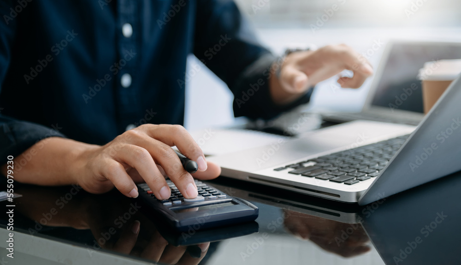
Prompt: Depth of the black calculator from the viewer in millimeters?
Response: 656 millimetres

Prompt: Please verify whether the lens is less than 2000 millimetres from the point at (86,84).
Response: yes

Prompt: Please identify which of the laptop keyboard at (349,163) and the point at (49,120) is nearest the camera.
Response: the laptop keyboard at (349,163)

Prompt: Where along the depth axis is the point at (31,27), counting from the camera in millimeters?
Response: 1040 millimetres

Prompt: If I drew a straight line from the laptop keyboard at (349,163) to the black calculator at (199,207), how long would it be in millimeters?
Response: 239 millimetres

